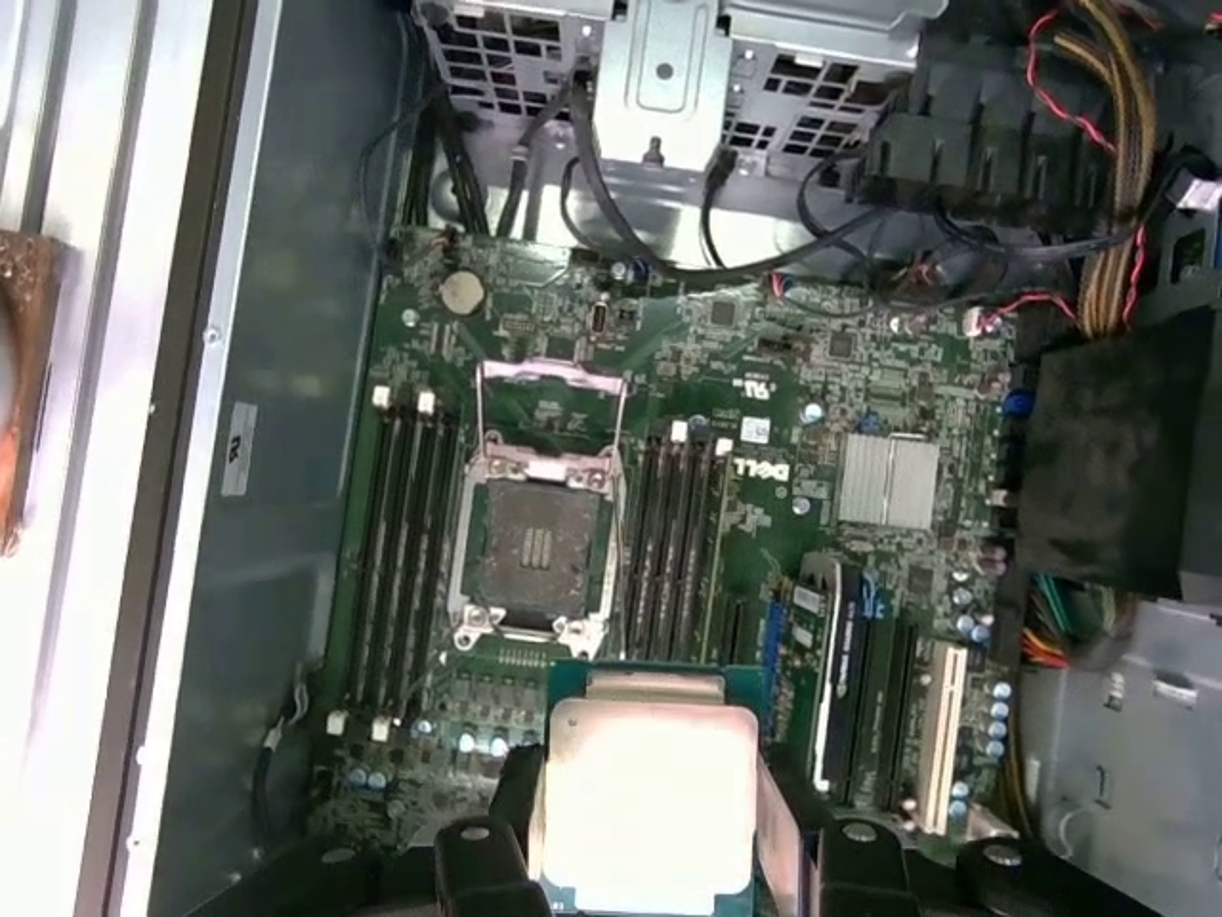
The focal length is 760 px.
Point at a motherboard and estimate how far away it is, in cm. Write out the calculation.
Pixel: (613, 463)
Edges: (345, 531), (993, 613)
Apparent span = √((993 − 345)² + (613 − 531)²) = 653 px
Actual span ≈ 30.9 cm
Depth = focal length × actual span ÷ apparent span = 760 × 30.9 ÷ 653 = 36.0 cm
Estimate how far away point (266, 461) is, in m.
0.27
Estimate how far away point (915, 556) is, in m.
0.36
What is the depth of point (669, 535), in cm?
35.5
